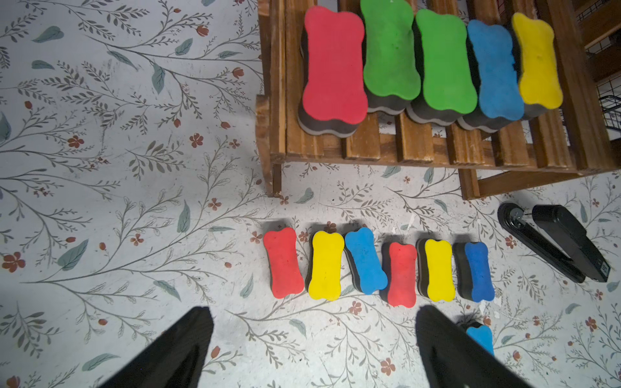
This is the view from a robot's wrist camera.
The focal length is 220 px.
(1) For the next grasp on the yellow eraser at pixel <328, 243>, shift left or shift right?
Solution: right
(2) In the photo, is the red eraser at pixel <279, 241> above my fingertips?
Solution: yes
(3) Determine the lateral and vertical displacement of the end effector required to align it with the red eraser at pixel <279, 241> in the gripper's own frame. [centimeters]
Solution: 3 centimeters to the left, 7 centimeters down
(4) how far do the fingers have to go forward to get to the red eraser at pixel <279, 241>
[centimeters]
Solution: 13 centimeters
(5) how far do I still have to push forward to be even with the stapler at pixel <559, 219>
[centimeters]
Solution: 17 centimeters
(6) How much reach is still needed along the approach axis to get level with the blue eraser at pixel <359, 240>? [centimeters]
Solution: 15 centimeters
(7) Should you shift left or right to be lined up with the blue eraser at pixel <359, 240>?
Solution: right
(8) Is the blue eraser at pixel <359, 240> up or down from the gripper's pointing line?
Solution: down
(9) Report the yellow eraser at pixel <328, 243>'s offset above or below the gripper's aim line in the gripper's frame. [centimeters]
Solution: 8 centimeters down
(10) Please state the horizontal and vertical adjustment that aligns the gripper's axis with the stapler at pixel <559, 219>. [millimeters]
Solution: 311 millimeters to the right, 60 millimeters down
